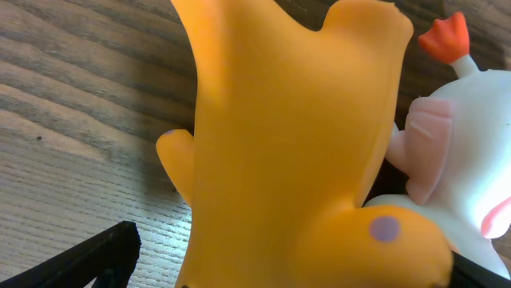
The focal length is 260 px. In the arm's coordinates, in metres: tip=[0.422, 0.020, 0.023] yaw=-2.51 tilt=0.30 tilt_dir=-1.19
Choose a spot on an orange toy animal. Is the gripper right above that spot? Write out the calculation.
Orange toy animal: at (272, 172)
Where the gripper would land: (254, 236)
Gap right in the picture ≈ 0.004 m
Gap up in the picture ≈ 0.029 m
Picture right, in the arm's axes = (cos(yaw), sin(yaw)) = (cos(-2.51), sin(-2.51)) = (-0.807, -0.590)
Picture up, in the arm's axes = (-sin(yaw), cos(yaw)) = (0.590, -0.807)
Move = gap right · picture right + gap up · picture up = 0.004 · (-0.807, -0.590) + 0.029 · (0.590, -0.807) = (0.014, -0.026) m
New position = tip + move = (0.422, 0.020) + (0.014, -0.026) = (0.436, -0.006) m
Length of the move = √(0.014² + (-0.026)²) = 0.030 m
Lined up (within 0.02 m)? 0.030 ≥ 0.02, so no
